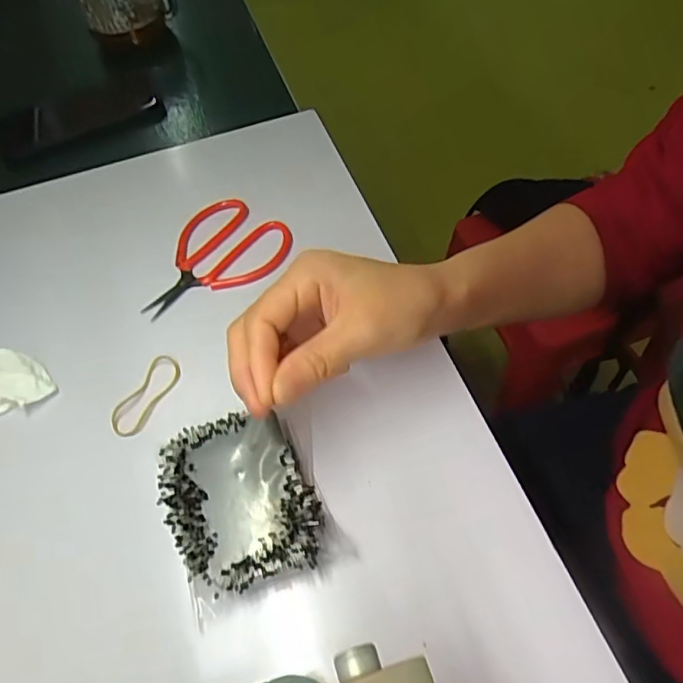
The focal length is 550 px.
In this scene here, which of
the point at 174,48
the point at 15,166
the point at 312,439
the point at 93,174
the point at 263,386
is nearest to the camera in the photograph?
the point at 263,386

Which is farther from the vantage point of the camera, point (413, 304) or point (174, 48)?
point (174, 48)

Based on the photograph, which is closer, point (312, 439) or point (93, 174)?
point (312, 439)

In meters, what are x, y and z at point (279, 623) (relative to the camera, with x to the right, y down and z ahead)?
(-0.030, 0.137, 0.265)

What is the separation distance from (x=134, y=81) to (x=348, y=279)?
0.524 metres

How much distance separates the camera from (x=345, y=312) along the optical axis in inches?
10.36

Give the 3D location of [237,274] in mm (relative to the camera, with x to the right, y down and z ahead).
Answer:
(-74, -48, 390)

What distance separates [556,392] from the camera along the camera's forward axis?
875mm

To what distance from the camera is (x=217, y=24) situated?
82.6 centimetres

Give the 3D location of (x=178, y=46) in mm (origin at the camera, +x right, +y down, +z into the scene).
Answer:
(-203, -366, 679)

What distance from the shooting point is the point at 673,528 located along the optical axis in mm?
354

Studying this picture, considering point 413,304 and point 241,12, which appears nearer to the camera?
point 413,304

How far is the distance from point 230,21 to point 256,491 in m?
0.810

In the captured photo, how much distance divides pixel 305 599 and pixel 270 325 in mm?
137

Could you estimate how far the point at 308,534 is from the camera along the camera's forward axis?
26.5 centimetres

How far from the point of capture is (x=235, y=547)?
266 millimetres

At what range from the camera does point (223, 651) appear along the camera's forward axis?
25.8 centimetres

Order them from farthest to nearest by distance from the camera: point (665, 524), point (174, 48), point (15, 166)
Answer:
point (174, 48) > point (15, 166) > point (665, 524)

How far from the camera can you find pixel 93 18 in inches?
24.07

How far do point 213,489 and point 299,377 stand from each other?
0.081m

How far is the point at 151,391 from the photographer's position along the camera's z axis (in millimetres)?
337

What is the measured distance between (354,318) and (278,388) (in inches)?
1.95

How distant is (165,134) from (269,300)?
14.29 inches
